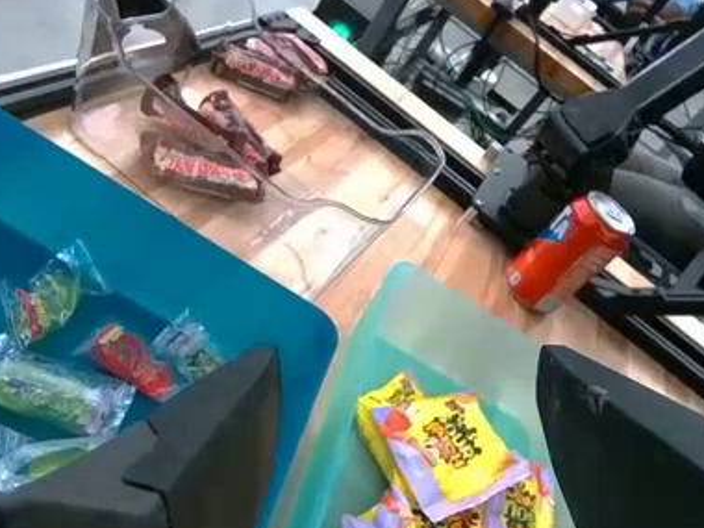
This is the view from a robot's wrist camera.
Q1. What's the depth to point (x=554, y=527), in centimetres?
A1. approx. 42.0 cm

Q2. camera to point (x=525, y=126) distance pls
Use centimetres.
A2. approx. 277.5 cm

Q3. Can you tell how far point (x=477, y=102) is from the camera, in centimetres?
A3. approx. 278.7 cm

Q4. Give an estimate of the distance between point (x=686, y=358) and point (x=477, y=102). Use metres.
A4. approx. 2.285 m

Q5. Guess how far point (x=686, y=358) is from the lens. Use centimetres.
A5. approx. 67.7 cm

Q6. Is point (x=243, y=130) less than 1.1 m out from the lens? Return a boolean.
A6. true

